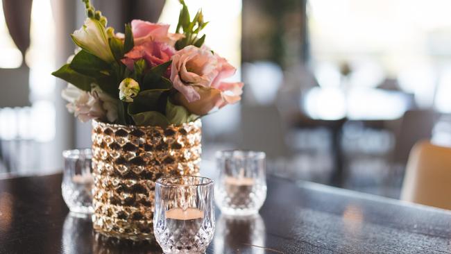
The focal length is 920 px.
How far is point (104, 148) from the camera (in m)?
1.015
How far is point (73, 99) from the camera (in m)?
1.054
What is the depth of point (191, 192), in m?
0.940
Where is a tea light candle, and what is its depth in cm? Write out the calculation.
Location: (184, 214)
Endpoints: (166, 214), (202, 214)
Size in the image = 202 - 166 = 36 px
Actual size ≈ 3.7 cm
Distance = focal length · actual size / size in the image = 920 · 3.7 / 36 = 94.6 cm
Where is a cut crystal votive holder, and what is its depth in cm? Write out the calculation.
Location: (241, 182)
Endpoints: (239, 215), (242, 150)
Size in the image = √((242 - 239)² + (215 - 150)²) = 65 px
Actual size ≈ 8.0 cm
Distance = focal length · actual size / size in the image = 920 · 8.0 / 65 = 113.2 cm
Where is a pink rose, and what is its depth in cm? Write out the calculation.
Location: (203, 80)
Endpoints: (173, 55), (231, 103)
Size in the image = √((231 - 173)² + (103 - 55)²) = 75 px
Actual size ≈ 8.0 cm
Distance = focal length · actual size / size in the image = 920 · 8.0 / 75 = 98.1 cm
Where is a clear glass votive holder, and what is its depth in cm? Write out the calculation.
Location: (78, 180)
Endpoints: (76, 149), (79, 212)
Size in the image = √((79 - 76)² + (212 - 149)²) = 63 px
Actual size ≈ 7.7 cm
Distance = focal length · actual size / size in the image = 920 · 7.7 / 63 = 112.4 cm
